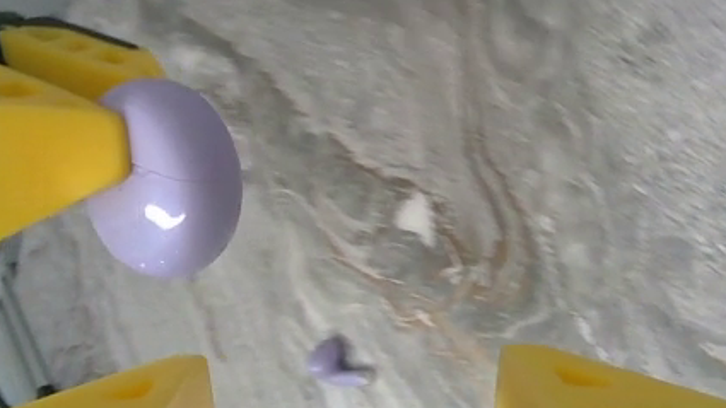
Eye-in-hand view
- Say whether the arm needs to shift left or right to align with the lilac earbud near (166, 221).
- left
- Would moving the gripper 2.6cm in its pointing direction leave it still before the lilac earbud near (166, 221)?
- yes
